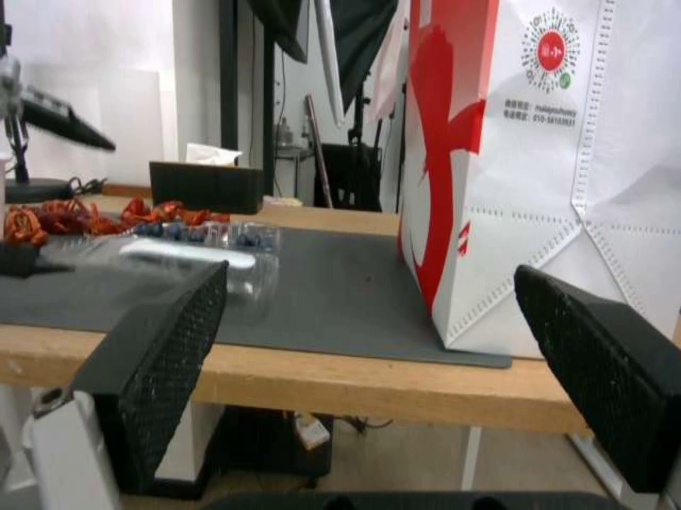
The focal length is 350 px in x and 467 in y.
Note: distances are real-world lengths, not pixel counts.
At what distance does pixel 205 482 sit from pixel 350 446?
53.0cm

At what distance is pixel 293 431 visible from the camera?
1287 millimetres

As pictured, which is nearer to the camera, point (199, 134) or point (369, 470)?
point (199, 134)

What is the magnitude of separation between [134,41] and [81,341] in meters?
0.759

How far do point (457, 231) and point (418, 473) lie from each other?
118.4cm

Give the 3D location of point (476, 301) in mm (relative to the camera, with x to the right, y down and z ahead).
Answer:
(109, 27, 279)

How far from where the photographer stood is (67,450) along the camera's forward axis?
2.37 inches

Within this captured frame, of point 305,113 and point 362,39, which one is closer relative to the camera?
point 362,39

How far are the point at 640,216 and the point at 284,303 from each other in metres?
0.313

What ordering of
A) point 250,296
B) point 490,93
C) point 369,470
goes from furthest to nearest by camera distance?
point 369,470
point 250,296
point 490,93

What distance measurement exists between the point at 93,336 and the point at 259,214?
49.0cm

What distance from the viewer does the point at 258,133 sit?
1.440m

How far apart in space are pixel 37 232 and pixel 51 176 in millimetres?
552

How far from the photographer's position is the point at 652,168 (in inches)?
9.93

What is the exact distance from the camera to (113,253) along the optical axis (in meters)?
0.364

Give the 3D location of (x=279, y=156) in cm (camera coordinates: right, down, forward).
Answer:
(-33.3, -40.5, 184.6)

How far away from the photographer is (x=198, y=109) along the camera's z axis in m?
0.965

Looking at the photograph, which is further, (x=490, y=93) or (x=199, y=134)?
(x=199, y=134)

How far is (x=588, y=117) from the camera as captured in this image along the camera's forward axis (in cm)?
25.0

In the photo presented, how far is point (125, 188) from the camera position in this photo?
0.860 meters

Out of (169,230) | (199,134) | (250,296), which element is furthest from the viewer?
(199,134)

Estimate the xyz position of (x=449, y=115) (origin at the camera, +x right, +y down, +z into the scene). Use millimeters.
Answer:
(92, -92, 294)

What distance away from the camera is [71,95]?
0.852 meters
